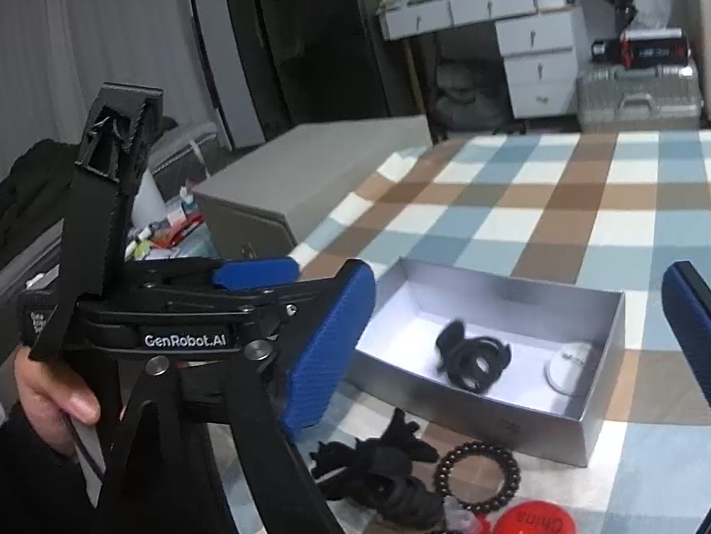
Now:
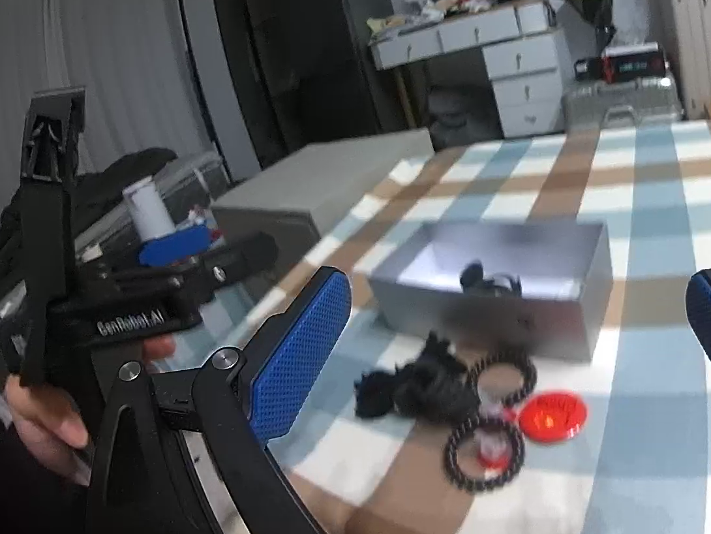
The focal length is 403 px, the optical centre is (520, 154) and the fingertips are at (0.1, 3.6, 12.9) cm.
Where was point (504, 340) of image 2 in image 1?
[484, 432]
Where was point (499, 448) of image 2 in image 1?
out of view
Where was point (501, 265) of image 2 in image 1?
[488, 323]
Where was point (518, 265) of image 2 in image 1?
[510, 324]
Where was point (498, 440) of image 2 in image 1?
out of view
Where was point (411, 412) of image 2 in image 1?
[371, 504]
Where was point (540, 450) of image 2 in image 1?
out of view
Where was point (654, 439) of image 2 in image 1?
out of view
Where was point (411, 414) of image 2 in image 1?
[370, 506]
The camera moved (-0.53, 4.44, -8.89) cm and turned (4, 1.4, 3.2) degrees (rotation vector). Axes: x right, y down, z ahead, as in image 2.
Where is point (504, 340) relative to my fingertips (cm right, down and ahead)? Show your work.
Match in image 1: (484, 432)
Lens distortion: too large to triangulate
Estimated depth ≈ 27.6 cm
Right of the camera ≈ -1.2 cm
Down from the camera ≈ 13.8 cm
Offset = (right, down, depth) - fingertips = (-1.2, 13.8, 27.6) - (0.1, 3.6, 12.9) = (-1.3, 10.2, 14.7) cm
Between the fingers? no
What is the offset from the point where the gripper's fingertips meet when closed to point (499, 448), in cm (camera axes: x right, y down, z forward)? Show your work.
Match in image 1: out of view, so can't triangulate
Estimated depth ≈ 19.1 cm
Right of the camera ≈ -1.3 cm
Down from the camera ≈ 17.4 cm
Offset = (right, down, depth) - fingertips = (-1.3, 17.4, 19.1) - (0.1, 3.6, 12.9) = (-1.4, 13.8, 6.2) cm
Between the fingers? no
